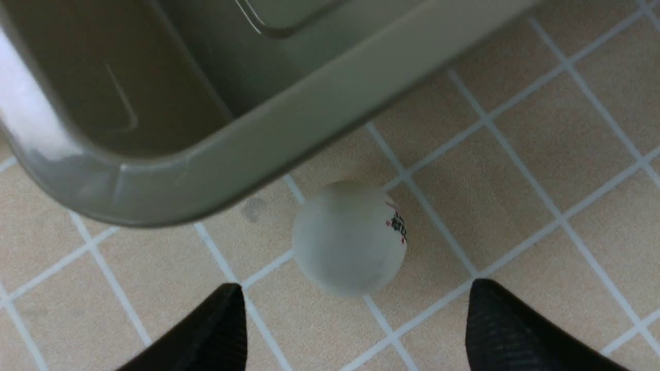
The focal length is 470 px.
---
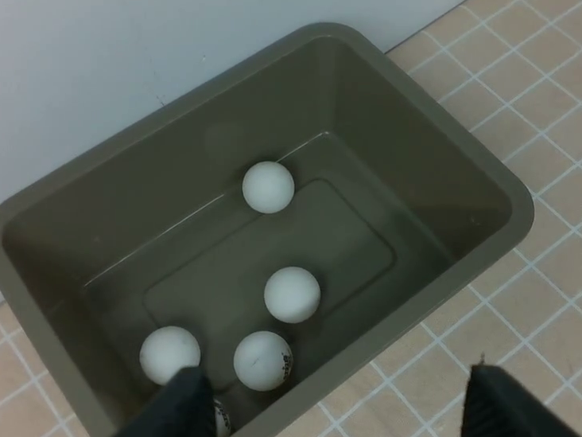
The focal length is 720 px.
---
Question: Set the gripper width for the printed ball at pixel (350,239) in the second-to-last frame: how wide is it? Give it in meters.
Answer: My estimate is 0.038 metres.

